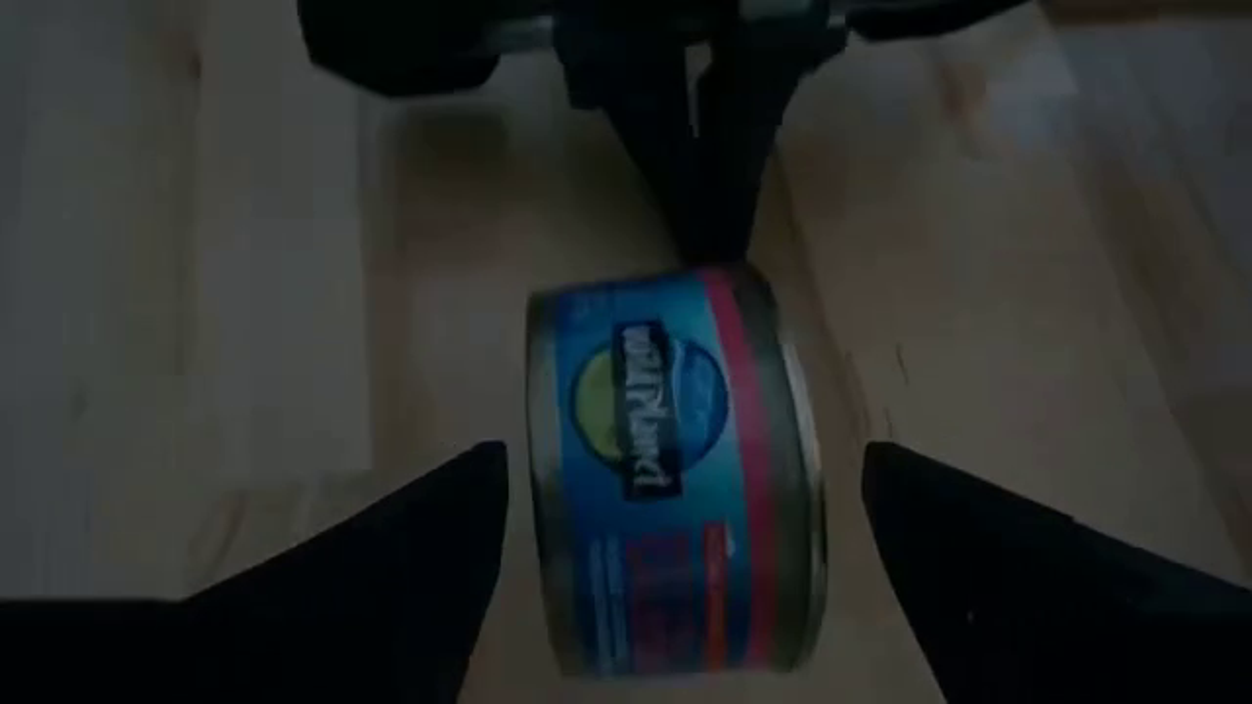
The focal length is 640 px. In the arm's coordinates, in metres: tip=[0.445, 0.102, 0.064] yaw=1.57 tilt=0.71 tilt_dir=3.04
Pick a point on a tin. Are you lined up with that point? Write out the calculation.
Tin: at (666, 460)
Going straight down, the gripper lands at: (690, 463)
Offset right in the image ≈ -0.005 m
Offset up in the image ≈ -0.001 m
Image right, in the arm's axes = (cos(yaw), sin(yaw)) = (cos(1.57), sin(1.57)) = (0.001, 1.000)
Image up, in the arm's axes = (-sin(yaw), cos(yaw)) = (-1.000, 0.001)
Move = offset right × image right + offset up × image up = -0.005 × (0.001, 1.000) + (-0.001) × (-1.000, 0.001) = (0.001, -0.005) m
Target = tip + move = (0.445, 0.102) + (0.001, -0.005) = (0.446, 0.097) m
Length of the move = √(0.001² + (-0.005)²) = 0.005 m
Lined up (within 0.02 m)? 0.005 < 0.02, so yes
